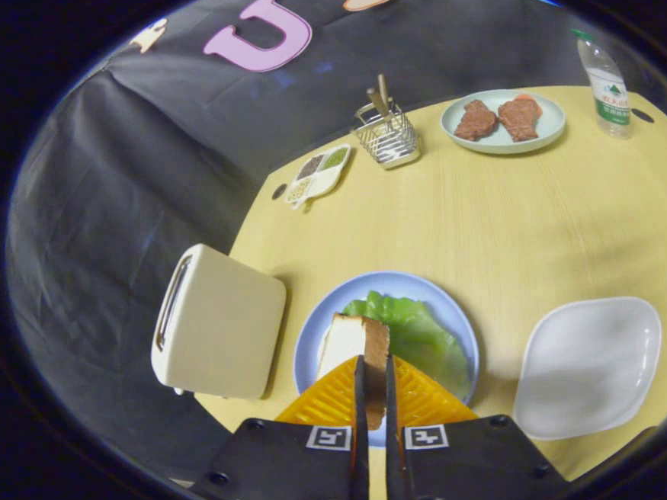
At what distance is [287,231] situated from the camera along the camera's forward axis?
50.6cm

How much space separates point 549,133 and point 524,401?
1.145ft

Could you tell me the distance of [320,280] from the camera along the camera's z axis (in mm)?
364

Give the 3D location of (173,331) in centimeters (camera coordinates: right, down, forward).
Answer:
(-19.1, 10.0, 23.2)

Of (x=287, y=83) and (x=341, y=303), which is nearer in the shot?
(x=341, y=303)

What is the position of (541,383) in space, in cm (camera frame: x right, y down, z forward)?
(16.2, 12.5, 12.0)

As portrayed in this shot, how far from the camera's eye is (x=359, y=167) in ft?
1.520

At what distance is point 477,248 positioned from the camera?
0.235 m

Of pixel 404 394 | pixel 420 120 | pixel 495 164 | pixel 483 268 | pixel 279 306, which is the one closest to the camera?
pixel 404 394

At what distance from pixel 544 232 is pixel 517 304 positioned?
9.4cm

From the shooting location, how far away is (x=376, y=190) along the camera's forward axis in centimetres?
39.3

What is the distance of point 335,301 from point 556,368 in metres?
0.252

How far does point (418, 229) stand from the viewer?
30.0 centimetres

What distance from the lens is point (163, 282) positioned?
26.63 inches

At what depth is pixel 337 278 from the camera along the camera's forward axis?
34.5cm

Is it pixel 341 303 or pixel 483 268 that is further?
pixel 341 303

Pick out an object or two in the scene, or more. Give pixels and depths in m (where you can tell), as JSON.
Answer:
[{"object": "bottle", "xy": [607, 85]}, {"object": "bread slice", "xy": [360, 344]}, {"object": "toaster", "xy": [219, 322], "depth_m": 0.282}, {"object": "blue plate", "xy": [452, 318], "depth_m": 0.200}, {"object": "lettuce leaf", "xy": [418, 333], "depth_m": 0.201}]

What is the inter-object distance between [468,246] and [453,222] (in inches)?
1.74
